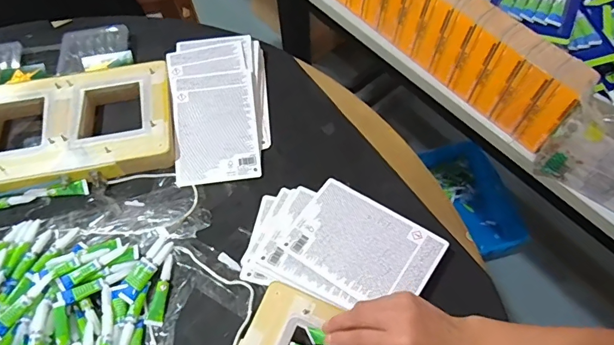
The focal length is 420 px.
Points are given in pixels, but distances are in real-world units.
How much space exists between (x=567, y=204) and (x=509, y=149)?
0.10 m

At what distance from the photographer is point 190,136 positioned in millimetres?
589

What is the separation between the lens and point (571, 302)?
1.21m

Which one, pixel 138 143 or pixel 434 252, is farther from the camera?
pixel 138 143

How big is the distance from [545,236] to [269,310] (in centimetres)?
108.1

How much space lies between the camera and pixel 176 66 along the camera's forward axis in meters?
0.63

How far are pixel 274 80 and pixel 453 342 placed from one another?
44.1 centimetres

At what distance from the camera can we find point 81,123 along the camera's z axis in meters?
0.58

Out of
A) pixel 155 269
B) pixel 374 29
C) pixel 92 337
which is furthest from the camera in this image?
pixel 374 29

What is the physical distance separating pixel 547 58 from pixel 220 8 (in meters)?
1.78

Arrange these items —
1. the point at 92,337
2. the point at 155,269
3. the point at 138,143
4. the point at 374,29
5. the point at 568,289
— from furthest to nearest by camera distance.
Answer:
1. the point at 568,289
2. the point at 374,29
3. the point at 138,143
4. the point at 155,269
5. the point at 92,337

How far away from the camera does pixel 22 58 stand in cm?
67.8

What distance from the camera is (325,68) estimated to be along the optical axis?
65.80 inches

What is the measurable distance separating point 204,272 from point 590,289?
1.19 metres

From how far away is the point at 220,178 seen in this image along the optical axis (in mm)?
572

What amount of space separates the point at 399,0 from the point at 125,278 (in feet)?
1.76

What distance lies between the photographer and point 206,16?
6.611 feet

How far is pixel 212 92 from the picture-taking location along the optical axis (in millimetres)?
609

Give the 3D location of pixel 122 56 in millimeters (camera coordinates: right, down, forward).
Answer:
(-276, -173, 630)

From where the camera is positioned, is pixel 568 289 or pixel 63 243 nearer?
pixel 63 243

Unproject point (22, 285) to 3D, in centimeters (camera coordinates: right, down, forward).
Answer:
(-32.7, 13.0, 48.5)

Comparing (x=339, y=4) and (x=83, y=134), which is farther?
(x=339, y=4)

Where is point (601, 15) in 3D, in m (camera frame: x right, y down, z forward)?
(0.429, -0.229, 0.615)
